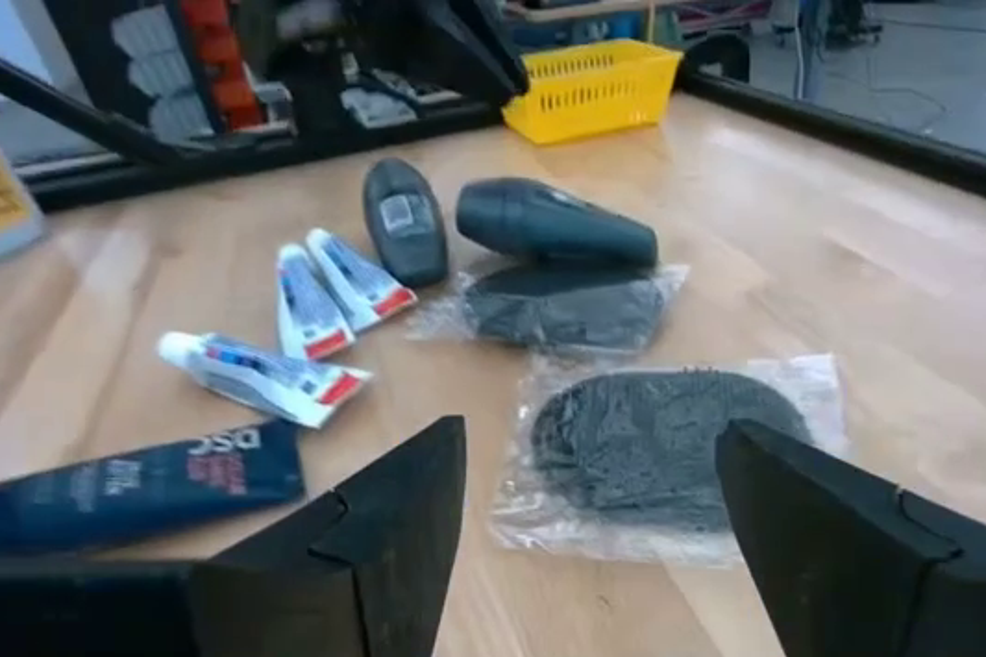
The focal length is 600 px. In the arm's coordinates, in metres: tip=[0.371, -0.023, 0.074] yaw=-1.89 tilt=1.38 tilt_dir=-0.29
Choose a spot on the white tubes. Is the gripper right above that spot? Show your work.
White tubes: pixel (263, 376)
Going straight down, the gripper lands: below the image
Error right in the image ≈ -0.128 m
Error up in the image ≈ 0.118 m
Image right, in the arm's axes = (cos(yaw), sin(yaw)) = (cos(-1.89), sin(-1.89)) = (-0.314, -0.949)
Image up, in the arm's axes = (-sin(yaw), cos(yaw)) = (0.949, -0.314)
Move = error right × image right + error up × image up = -0.128 × (-0.314, -0.949) + 0.118 × (0.949, -0.314) = (0.152, 0.084) m
Goal = tip + move = (0.371, -0.023) + (0.152, 0.084) = (0.523, 0.061) m
Length of the move = √(0.152² + 0.084²) = 0.174 m
Lined up (within 0.02 m)? 0.174 ≥ 0.02, so no
